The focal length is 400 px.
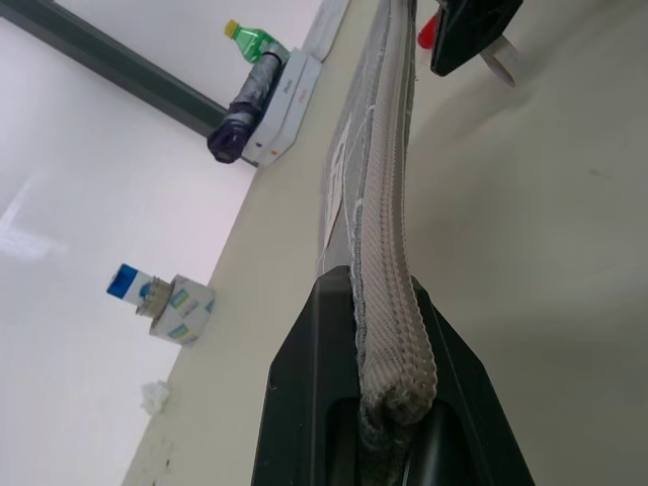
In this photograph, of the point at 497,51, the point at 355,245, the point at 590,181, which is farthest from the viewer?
the point at 497,51

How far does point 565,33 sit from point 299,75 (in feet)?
1.579

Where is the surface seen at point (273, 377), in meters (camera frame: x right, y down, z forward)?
(-0.008, 0.021, 0.064)

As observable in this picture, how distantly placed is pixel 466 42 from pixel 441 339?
0.155 meters

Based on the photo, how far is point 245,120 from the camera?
0.585m

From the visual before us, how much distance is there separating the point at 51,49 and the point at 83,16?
98 millimetres

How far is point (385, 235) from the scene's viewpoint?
71 mm

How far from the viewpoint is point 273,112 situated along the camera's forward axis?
574mm

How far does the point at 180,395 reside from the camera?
0.504 meters

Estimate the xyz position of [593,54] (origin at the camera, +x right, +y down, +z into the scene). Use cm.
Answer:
(11.6, -8.2, 17.0)

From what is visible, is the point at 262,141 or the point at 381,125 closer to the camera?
the point at 381,125

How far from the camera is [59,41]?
31.96 inches

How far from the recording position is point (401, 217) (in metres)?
0.075

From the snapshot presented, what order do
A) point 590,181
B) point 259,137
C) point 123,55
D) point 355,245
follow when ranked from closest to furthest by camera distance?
point 355,245, point 590,181, point 259,137, point 123,55

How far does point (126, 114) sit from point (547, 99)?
3.081 ft

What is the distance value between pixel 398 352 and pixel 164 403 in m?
0.575

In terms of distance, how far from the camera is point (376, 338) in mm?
62

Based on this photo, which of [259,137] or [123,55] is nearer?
[259,137]

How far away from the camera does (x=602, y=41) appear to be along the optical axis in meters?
0.169

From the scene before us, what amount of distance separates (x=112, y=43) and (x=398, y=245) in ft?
3.287

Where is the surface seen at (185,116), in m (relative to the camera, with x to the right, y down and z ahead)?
(-0.320, -0.301, 0.937)

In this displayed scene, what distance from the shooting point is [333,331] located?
2.66 inches

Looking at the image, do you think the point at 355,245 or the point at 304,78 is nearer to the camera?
the point at 355,245
